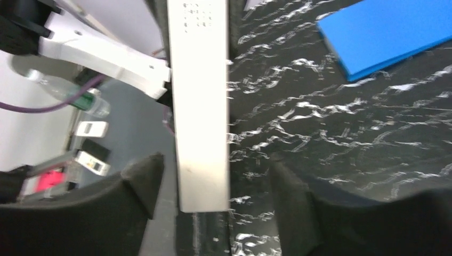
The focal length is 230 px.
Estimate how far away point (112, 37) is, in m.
0.70
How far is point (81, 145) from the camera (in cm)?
74.0
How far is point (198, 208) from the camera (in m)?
0.12
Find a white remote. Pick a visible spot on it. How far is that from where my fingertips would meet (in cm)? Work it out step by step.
Where the fingertips would meet: at (214, 157), depth: about 14.9 cm
White remote: at (196, 16), depth: about 11.3 cm
Ahead = object depth - fingertip depth = 11.3 - 14.9 = -3.6 cm
Right of the fingertips: about -0.7 cm
Down from the fingertips: about -7.4 cm
Distance = sqrt(ahead^2 + right^2 + down^2) = sqrt((-3.6)^2 + (-0.7)^2 + (-7.4)^2) = 8.3 cm
